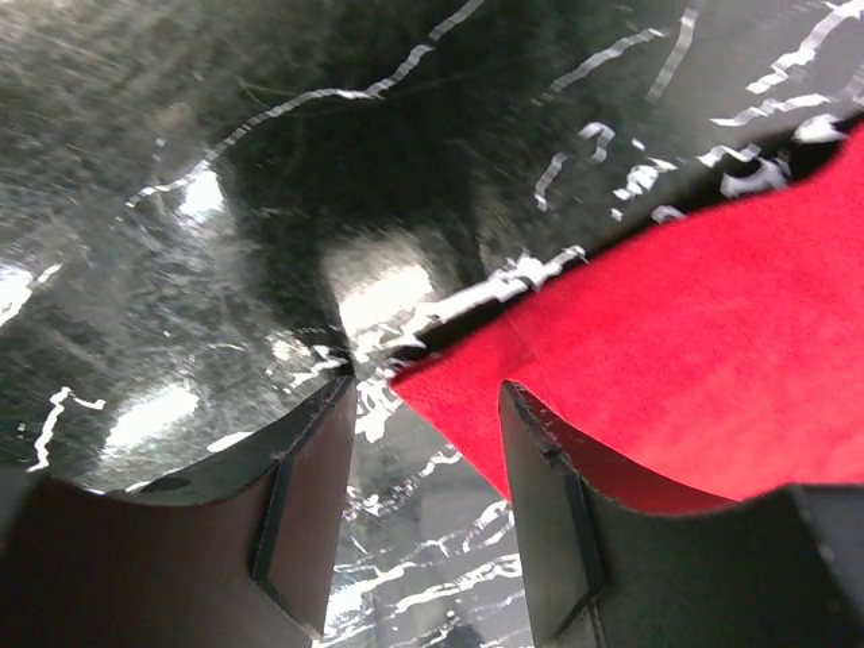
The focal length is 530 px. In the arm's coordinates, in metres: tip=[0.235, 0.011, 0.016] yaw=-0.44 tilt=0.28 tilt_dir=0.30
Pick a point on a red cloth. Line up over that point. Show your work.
Red cloth: at (699, 350)
Spot straight below the gripper: (423, 382)
Gap right in the image: about 0.090 m
Gap up in the image: about -0.001 m
Image right, in the arm's axes = (cos(yaw), sin(yaw)) = (cos(-0.44), sin(-0.44)) = (0.905, -0.426)
Image up, in the arm's axes = (-sin(yaw), cos(yaw)) = (0.426, 0.905)
Move = gap right * image right + gap up * image up = 0.090 * (0.905, -0.426) + (-0.001) * (0.426, 0.905) = (0.081, -0.039) m
Target = tip + move = (0.235, 0.011) + (0.081, -0.039) = (0.316, -0.028) m
Length of the move = sqrt(0.081^2 + (-0.039)^2) = 0.090 m
Lined up already (within 0.02 m)? 0.090 >= 0.02, so no
